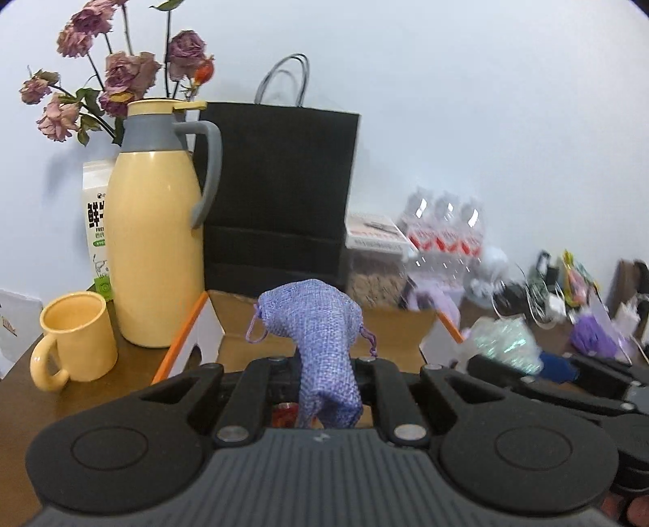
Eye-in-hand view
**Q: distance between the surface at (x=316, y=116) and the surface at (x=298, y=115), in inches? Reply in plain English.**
In the real scene, the surface at (x=316, y=116) and the surface at (x=298, y=115) are separated by 1.1 in, point to point.

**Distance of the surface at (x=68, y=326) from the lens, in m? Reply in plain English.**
Measured from the camera, the surface at (x=68, y=326) is 0.288 m away.

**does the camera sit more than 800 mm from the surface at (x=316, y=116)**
no

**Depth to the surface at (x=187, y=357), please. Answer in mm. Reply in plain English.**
The range from the camera to the surface at (x=187, y=357) is 283 mm.

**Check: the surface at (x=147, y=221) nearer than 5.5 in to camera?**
no

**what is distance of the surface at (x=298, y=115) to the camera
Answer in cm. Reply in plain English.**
From the lens, the surface at (x=298, y=115) is about 41.2 cm away.

